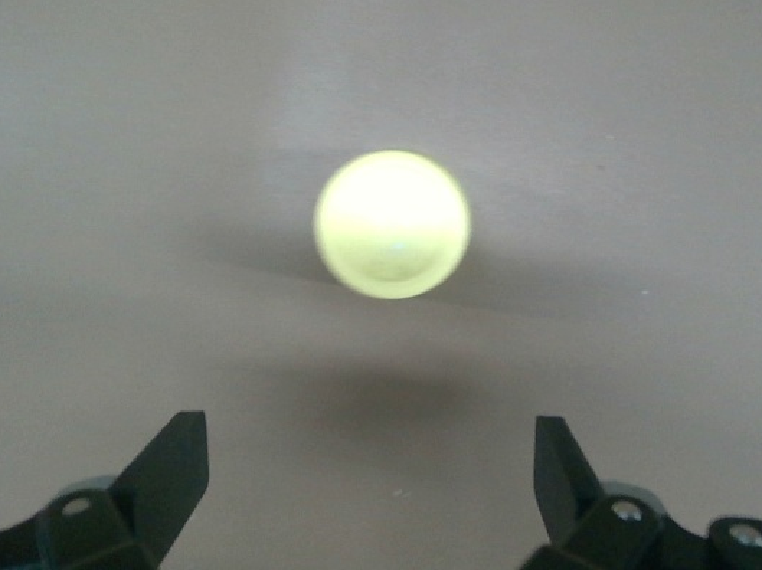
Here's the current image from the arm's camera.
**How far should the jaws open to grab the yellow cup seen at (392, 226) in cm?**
6.0 cm

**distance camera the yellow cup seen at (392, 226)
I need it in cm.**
20.6 cm

